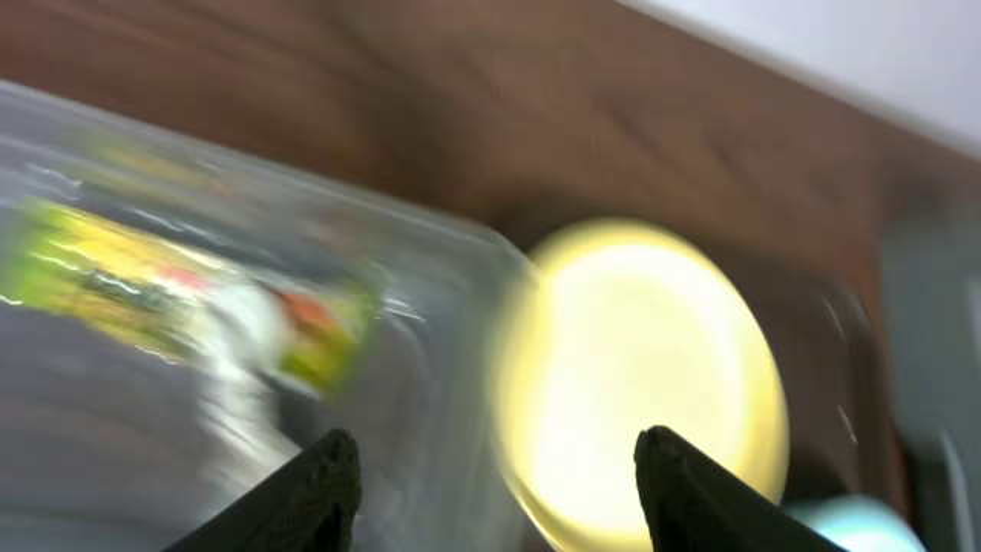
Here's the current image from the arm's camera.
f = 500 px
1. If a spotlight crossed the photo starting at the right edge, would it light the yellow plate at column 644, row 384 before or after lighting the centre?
Before.
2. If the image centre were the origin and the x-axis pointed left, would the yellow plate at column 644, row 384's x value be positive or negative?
Negative.
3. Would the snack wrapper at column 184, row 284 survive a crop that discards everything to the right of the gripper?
Yes.
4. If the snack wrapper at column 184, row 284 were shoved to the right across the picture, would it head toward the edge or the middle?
The middle.
